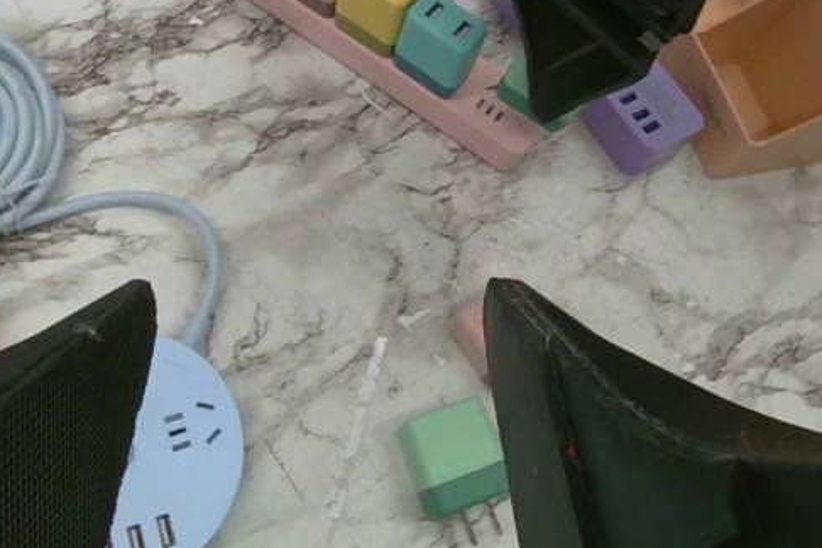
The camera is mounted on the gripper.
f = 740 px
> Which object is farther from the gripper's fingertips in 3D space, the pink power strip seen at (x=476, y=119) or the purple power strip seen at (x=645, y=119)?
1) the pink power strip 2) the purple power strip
2) the purple power strip
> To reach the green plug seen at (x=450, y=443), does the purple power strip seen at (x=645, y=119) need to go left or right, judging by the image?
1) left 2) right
1) left
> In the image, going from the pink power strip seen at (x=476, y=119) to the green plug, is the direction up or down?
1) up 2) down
2) down
